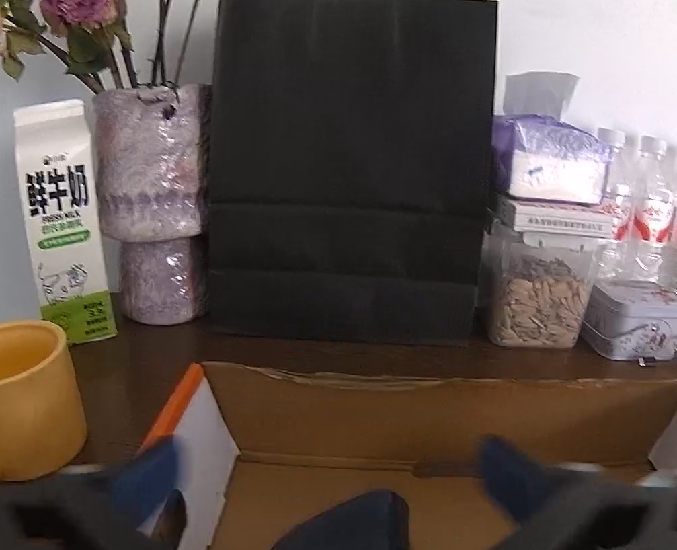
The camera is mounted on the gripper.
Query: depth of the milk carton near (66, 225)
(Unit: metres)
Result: 0.413
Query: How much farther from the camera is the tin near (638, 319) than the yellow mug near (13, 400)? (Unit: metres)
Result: 0.195
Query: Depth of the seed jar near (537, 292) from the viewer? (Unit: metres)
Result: 0.455
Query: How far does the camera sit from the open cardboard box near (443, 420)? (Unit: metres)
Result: 0.290
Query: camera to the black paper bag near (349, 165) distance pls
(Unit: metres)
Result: 0.442
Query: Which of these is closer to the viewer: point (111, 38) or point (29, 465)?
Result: point (29, 465)
